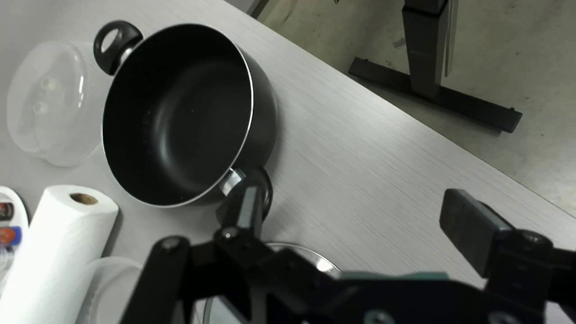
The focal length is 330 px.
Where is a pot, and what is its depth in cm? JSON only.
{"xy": [189, 117], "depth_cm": 55.2}
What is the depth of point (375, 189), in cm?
41.9
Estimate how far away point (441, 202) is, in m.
0.387
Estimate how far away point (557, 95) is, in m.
1.069
